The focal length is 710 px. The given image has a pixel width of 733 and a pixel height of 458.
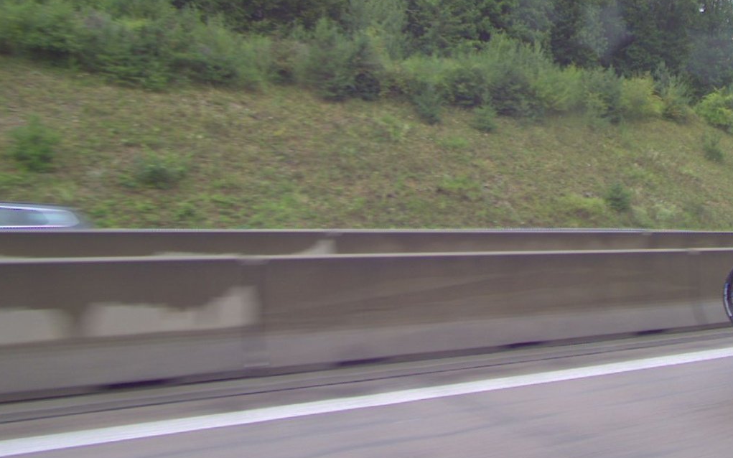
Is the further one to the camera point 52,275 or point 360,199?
point 360,199

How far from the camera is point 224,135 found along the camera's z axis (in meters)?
34.0

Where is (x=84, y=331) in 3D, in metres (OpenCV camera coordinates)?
(-2.25, 0.78, 5.92)

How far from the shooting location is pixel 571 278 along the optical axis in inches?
203

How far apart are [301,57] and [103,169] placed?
49.5 ft

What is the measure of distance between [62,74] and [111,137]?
5407mm

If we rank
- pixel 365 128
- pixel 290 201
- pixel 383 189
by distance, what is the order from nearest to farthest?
pixel 290 201 → pixel 383 189 → pixel 365 128

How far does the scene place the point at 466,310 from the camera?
24.7 feet

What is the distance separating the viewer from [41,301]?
19.0 ft

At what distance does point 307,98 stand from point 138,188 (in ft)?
42.3

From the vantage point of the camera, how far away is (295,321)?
264 inches

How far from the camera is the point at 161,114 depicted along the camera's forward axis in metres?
33.5

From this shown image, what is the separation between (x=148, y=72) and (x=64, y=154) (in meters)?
7.98

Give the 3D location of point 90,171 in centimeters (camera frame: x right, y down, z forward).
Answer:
(-1083, -222, 2892)

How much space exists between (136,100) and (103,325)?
29.8m

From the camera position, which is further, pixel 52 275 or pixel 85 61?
pixel 85 61

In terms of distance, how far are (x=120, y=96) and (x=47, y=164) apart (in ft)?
21.6

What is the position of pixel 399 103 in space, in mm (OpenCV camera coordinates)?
(2008, -7291, 42422)

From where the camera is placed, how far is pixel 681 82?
57971mm

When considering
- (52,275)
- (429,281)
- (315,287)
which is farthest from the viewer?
(429,281)

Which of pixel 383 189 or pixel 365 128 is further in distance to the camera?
pixel 365 128

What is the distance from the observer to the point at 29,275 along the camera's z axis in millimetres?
5803

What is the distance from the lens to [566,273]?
5.22m
